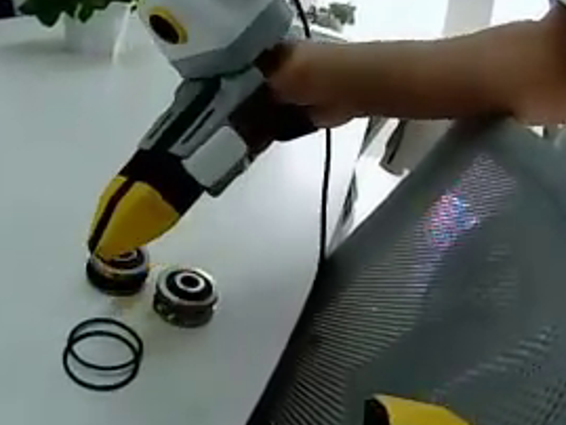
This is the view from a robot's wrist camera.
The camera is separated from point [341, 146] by 70 cm.
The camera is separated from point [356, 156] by 68 cm.
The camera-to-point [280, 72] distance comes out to 26 cm.
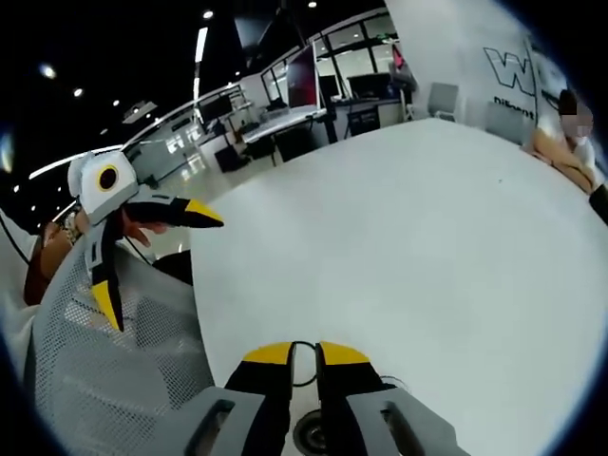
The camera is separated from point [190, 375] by 16 cm.
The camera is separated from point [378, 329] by 16 cm.
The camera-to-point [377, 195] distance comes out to 32 cm.
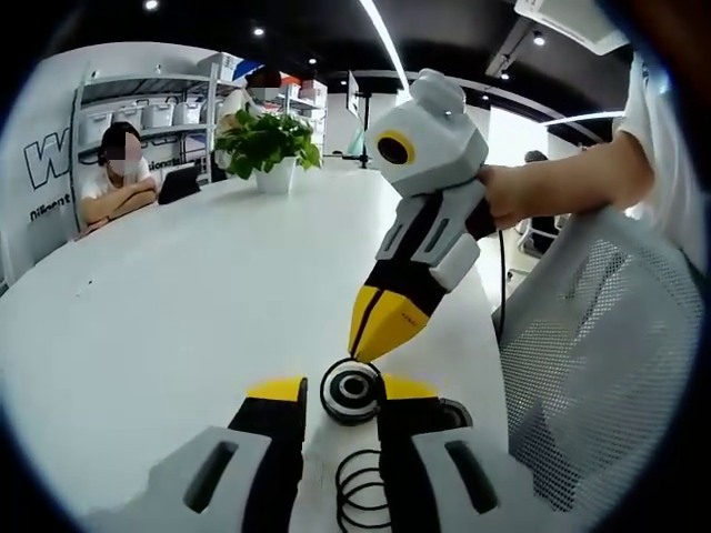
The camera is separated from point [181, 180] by 73 cm.
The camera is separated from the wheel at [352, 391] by 14 cm.
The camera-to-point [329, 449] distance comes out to 12 cm.
